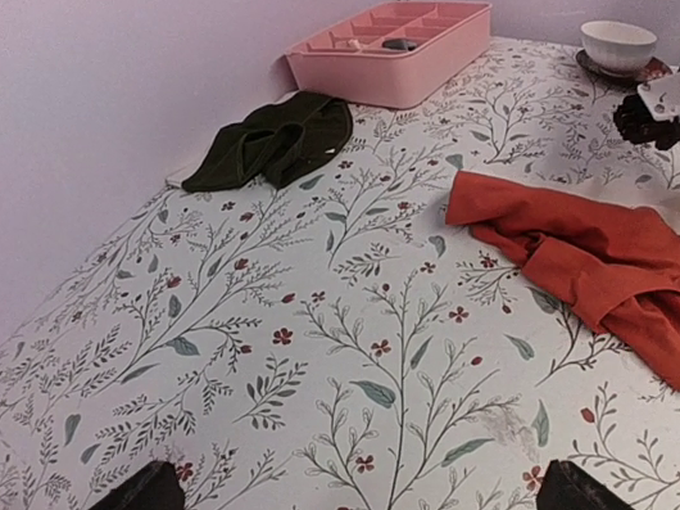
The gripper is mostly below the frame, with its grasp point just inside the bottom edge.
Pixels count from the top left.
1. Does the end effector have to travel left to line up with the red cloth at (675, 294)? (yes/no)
no
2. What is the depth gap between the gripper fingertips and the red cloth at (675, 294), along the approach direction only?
162 millimeters
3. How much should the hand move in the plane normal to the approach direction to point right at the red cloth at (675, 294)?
right by 224 millimeters, down by 39 millimeters
